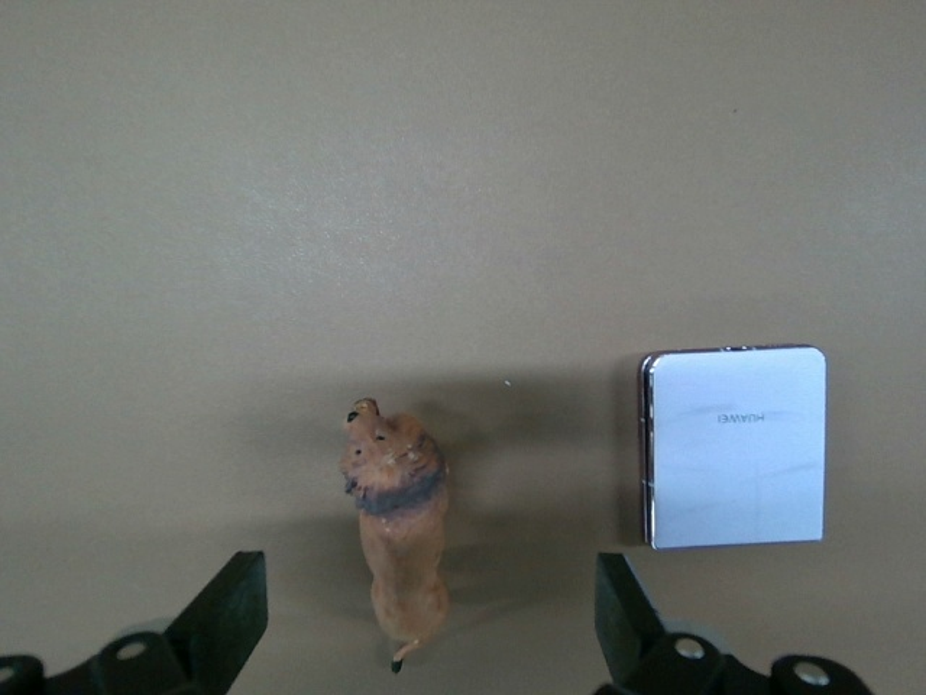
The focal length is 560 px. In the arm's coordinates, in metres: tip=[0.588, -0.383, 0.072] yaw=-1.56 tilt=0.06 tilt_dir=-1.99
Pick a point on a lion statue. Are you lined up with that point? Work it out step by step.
Lion statue: pixel (395, 539)
Spot straight below the gripper: (432, 525)
Error right in the picture ≈ -0.013 m
Error up in the picture ≈ -0.004 m
Picture right, in the arm's axes = (cos(yaw), sin(yaw)) = (cos(-1.56), sin(-1.56)) = (0.011, -1.000)
Picture up, in the arm's axes = (-sin(yaw), cos(yaw)) = (1.000, 0.011)
Move = error right × picture right + error up × picture up = -0.013 × (0.011, -1.000) + (-0.004) × (1.000, 0.011) = (-0.004, 0.013) m
New position = tip + move = (0.588, -0.383) + (-0.004, 0.013) = (0.584, -0.370) m
Length of the move = √((-0.004)² + 0.013²) = 0.014 m
Lined up (within 0.02 m)? 0.014 < 0.02, so yes
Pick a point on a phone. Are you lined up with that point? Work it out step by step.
Phone: pixel (735, 446)
Spot straight below the gripper: (432, 525)
Error right in the picture ≈ 0.129 m
Error up in the picture ≈ 0.012 m
Picture right, in the arm's axes = (cos(yaw), sin(yaw)) = (cos(-1.56), sin(-1.56)) = (0.011, -1.000)
Picture up, in the arm's axes = (-sin(yaw), cos(yaw)) = (1.000, 0.011)
Move = error right × picture right + error up × picture up = 0.129 × (0.011, -1.000) + 0.012 × (1.000, 0.011) = (0.013, -0.129) m
New position = tip + move = (0.588, -0.383) + (0.013, -0.129) = (0.601, -0.512) m
Length of the move = √(0.013² + (-0.129)²) = 0.130 m
Lined up (within 0.02 m)? 0.130 ≥ 0.02, so no
